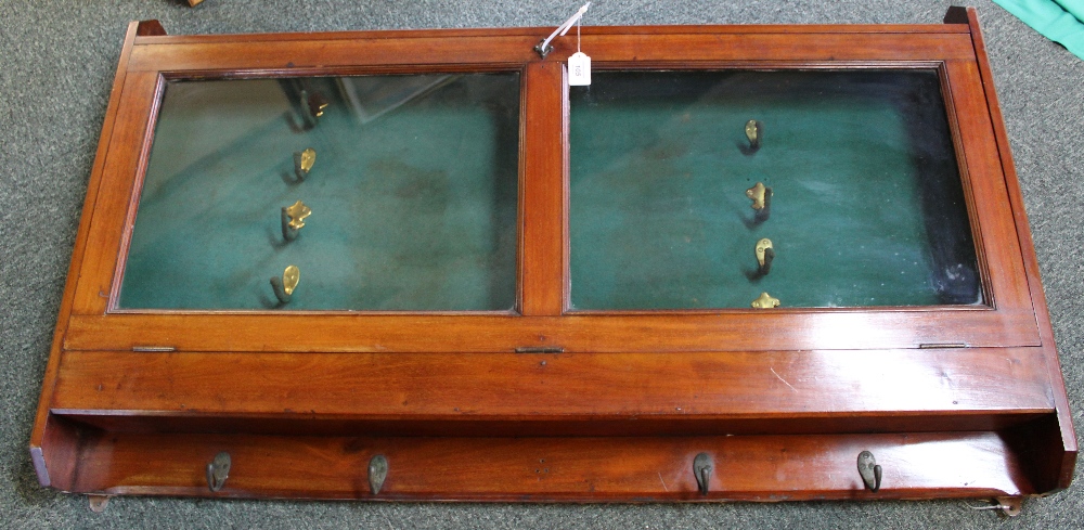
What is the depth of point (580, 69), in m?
1.104
